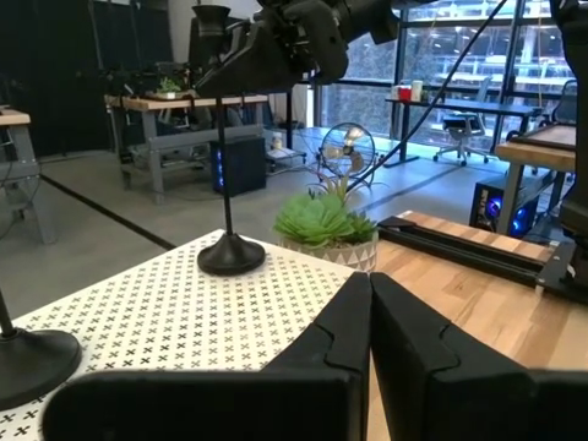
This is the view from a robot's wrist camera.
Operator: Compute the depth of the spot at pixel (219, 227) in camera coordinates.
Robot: 305.2 cm
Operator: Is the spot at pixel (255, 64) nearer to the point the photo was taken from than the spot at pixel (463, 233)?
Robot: Yes
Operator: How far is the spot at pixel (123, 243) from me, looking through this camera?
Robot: 281.5 cm
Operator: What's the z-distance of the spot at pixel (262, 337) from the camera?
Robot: 30.9 cm
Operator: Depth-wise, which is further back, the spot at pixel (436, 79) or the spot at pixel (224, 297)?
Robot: The spot at pixel (436, 79)
